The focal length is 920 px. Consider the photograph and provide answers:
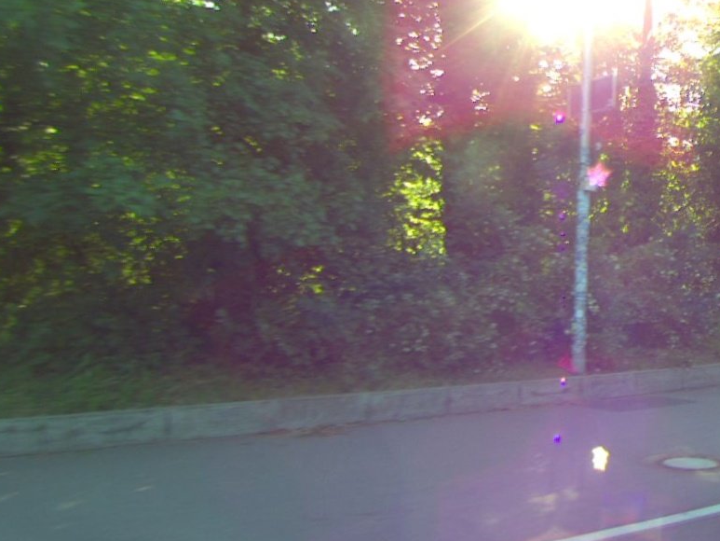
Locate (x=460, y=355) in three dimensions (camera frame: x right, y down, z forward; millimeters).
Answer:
(1183, 956, 10798)

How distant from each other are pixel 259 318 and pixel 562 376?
370 cm

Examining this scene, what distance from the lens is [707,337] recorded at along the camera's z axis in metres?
13.9

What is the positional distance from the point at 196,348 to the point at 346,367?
160 cm

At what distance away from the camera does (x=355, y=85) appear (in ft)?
39.2

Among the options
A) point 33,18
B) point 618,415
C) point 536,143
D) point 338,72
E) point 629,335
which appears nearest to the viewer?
point 33,18

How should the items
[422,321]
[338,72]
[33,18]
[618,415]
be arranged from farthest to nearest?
1. [338,72]
2. [422,321]
3. [618,415]
4. [33,18]

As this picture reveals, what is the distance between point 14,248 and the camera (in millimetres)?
13393

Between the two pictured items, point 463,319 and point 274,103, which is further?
point 463,319

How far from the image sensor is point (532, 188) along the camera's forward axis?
51.4 ft

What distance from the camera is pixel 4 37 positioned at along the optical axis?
7856 millimetres

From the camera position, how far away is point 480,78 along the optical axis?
604 inches

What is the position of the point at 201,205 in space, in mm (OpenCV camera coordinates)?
(-1329, -544, 8541)

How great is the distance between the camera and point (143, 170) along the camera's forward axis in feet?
29.0

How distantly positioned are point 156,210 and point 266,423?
7.43 ft

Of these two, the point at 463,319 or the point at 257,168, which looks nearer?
the point at 257,168

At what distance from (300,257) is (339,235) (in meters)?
0.57

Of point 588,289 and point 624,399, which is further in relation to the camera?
point 588,289

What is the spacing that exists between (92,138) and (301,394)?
3.11 meters

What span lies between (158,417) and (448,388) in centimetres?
307

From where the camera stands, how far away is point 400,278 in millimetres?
12299

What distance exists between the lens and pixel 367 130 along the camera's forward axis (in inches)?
491

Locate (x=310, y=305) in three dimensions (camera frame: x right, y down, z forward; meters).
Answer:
(-0.48, 0.36, 10.20)
